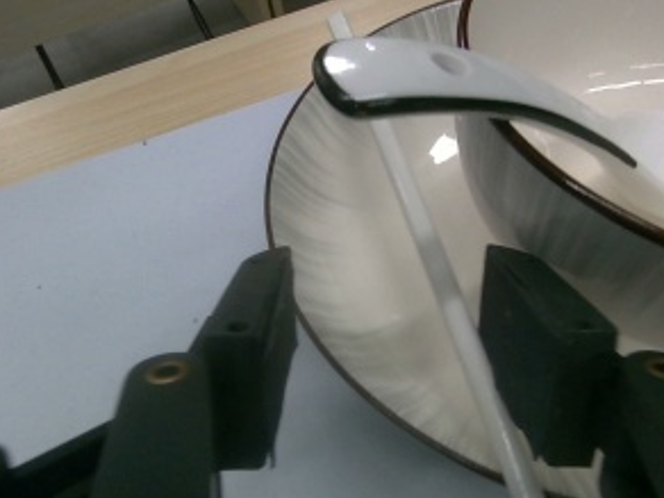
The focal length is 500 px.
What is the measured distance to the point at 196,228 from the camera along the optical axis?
180 millimetres

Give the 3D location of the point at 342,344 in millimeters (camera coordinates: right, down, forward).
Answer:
(3, 23, 121)

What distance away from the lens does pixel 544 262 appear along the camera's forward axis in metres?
0.083

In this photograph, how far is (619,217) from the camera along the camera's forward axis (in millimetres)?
74

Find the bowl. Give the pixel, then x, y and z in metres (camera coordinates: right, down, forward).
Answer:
[656,255], at (0.049, 0.001, 0.073)

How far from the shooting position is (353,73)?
7.4 cm

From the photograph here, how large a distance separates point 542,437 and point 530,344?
0.045 feet

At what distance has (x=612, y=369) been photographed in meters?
0.067

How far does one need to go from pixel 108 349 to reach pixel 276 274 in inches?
3.57

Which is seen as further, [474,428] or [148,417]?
[474,428]

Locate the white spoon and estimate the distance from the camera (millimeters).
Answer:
(494,89), 80 millimeters

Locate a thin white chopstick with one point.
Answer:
[442, 278]

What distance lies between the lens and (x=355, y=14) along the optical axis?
0.291 metres

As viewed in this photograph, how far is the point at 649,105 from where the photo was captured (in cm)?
13.8

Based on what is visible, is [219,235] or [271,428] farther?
[219,235]

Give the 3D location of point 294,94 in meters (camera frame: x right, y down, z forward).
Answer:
(-0.016, -0.068, 0.217)

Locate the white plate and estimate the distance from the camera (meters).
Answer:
(349,255), 0.155 meters

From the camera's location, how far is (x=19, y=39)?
1136mm

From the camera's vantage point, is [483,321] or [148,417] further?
[483,321]

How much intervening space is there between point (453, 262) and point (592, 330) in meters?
0.088

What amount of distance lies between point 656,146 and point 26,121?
0.296 m
